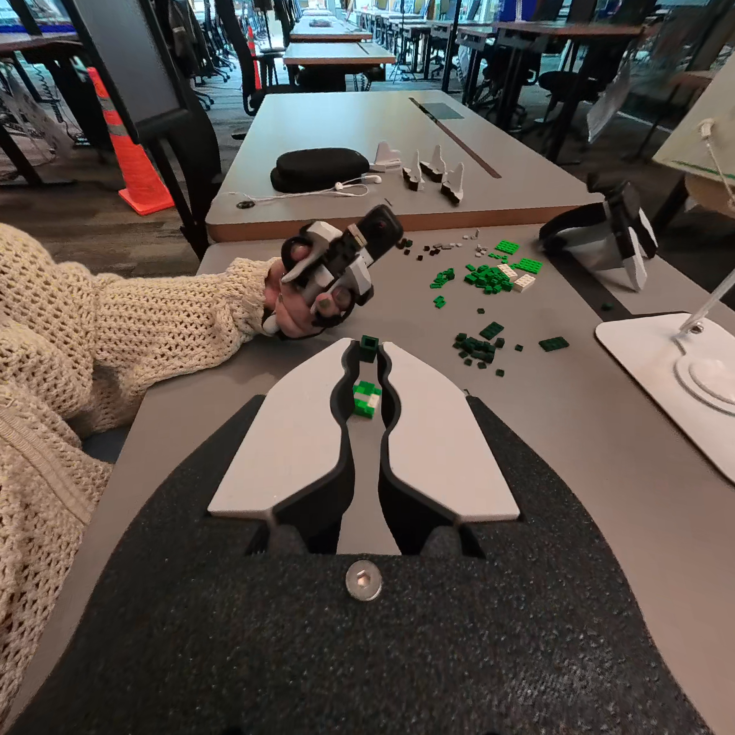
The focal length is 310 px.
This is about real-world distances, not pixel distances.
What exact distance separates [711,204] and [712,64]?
457.2 centimetres

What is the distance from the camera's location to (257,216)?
0.543 meters

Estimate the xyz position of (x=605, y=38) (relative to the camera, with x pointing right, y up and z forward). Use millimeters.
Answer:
(1676, 2321, 2175)

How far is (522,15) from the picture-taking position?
2553mm

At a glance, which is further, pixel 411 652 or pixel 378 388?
pixel 378 388

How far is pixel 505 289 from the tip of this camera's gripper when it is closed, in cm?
38.6

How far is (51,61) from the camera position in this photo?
2.459m

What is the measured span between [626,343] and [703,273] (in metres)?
1.985

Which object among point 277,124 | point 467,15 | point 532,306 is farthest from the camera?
point 467,15

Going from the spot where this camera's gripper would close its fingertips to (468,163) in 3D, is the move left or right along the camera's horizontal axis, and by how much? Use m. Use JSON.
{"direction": "right", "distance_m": 0.239}

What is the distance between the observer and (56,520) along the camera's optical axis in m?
0.223

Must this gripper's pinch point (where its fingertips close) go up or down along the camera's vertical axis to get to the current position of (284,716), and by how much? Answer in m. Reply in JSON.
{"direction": "down", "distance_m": 0.052}

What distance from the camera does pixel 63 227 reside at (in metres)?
1.979

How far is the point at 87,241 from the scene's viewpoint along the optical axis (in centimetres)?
186.6

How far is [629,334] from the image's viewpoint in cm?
38.9

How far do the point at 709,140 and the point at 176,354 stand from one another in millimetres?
561

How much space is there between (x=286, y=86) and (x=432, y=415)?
3233 mm

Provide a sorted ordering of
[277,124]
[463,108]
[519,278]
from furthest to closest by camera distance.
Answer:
[463,108] → [277,124] → [519,278]

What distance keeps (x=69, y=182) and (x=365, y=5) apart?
5.490 m

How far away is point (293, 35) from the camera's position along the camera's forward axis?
270.9 centimetres

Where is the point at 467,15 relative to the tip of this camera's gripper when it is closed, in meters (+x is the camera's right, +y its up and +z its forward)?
(1.530, 5.351, 4.553)

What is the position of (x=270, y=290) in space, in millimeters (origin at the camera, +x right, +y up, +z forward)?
(-103, 82, 329)

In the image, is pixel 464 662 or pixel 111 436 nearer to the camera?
pixel 464 662

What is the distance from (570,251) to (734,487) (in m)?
0.397

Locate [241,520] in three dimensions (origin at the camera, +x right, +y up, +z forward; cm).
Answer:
(-2.5, -3.1, 6.2)

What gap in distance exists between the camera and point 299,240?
0.270m
